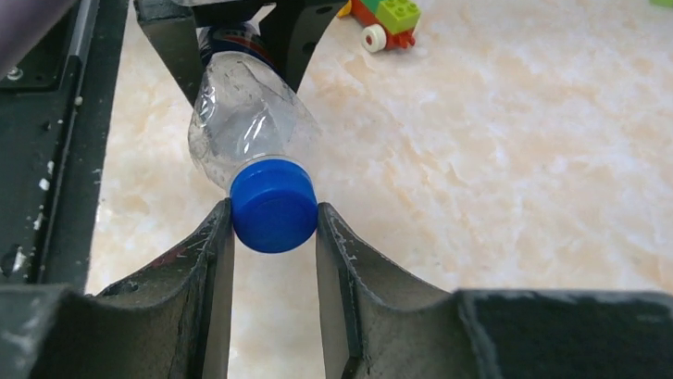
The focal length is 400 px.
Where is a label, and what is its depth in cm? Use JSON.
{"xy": [232, 38], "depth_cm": 19.2}
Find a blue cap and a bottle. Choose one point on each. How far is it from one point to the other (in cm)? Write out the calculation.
Blue cap: at (270, 193), depth: about 13.4 cm
Bottle: at (255, 128), depth: about 16.5 cm
Offset in the image plane: about 2.5 cm
Depth offset = 16.5 - 13.4 = 3.1 cm
Straight-line distance = sqrt(offset in the image plane^2 + depth offset^2) = sqrt(2.5^2 + 3.1^2) = 4.0 cm
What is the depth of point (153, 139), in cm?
35.4
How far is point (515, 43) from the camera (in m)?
0.464
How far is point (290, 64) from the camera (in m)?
0.207
